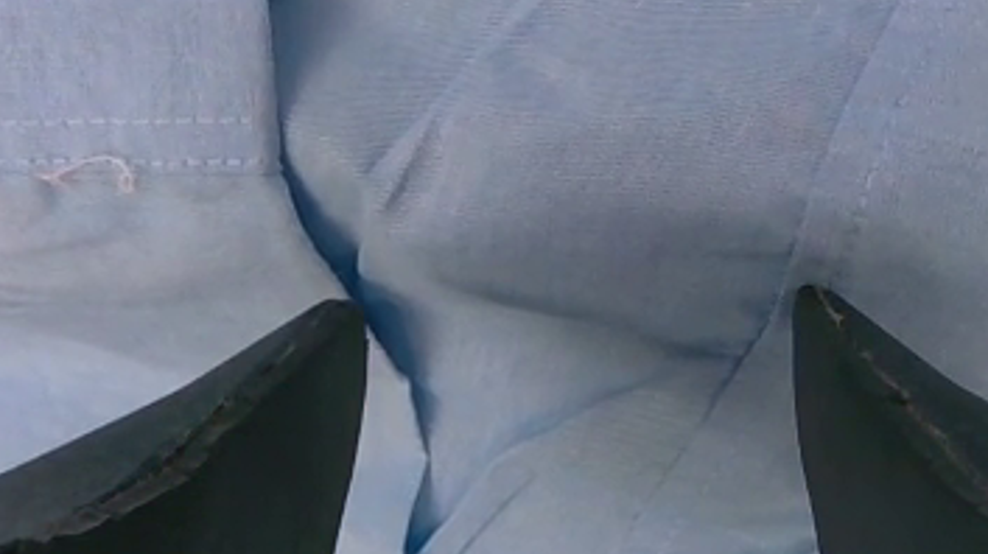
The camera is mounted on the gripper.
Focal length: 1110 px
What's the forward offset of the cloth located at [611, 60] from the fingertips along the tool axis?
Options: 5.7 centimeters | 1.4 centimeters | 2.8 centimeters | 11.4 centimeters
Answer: 2.8 centimeters
